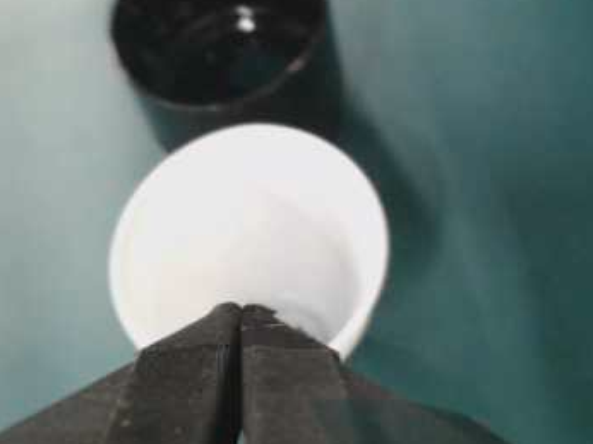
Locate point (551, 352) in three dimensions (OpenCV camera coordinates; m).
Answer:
(0.082, 0.042, 0.346)

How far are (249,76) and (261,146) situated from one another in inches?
3.32

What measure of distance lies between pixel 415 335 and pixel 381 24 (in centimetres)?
12.6

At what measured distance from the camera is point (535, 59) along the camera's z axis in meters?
0.397

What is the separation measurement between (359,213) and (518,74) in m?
0.117

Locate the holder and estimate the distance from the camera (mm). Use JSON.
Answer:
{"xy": [221, 19], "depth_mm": 397}

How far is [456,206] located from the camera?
375 mm

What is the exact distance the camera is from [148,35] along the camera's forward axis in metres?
0.377

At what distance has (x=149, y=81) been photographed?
37.4 centimetres

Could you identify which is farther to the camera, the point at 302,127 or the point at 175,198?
the point at 302,127

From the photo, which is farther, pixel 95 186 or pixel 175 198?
pixel 95 186

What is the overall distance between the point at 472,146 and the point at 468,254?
42 millimetres

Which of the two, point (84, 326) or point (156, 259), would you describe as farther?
point (84, 326)

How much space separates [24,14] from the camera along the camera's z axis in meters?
0.446

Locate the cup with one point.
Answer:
[249,237]

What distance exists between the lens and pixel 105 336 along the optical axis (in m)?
0.374

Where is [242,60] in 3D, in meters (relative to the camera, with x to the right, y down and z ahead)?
(-0.020, -0.059, 0.400)

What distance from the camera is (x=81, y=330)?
1.236ft

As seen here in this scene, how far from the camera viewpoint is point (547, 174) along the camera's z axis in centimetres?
37.6
